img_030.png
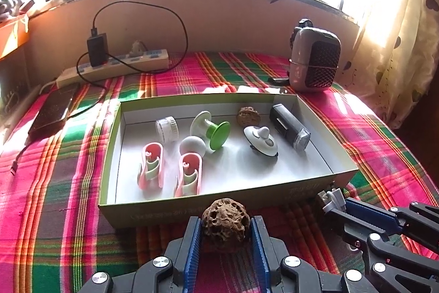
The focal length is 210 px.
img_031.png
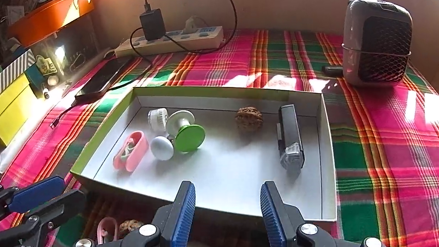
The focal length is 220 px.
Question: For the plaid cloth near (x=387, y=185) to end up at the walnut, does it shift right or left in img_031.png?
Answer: left

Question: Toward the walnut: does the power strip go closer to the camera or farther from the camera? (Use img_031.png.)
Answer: closer

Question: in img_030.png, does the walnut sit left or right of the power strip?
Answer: right

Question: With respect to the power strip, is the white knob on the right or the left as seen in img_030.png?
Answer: right

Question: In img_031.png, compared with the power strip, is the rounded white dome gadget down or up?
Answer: down

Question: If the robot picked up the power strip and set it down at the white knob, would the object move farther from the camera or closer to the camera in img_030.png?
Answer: closer

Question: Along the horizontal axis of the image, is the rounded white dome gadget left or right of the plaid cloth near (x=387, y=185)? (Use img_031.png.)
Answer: left

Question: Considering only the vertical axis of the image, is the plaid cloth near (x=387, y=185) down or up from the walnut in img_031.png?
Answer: down

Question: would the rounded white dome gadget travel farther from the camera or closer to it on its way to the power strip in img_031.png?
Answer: farther

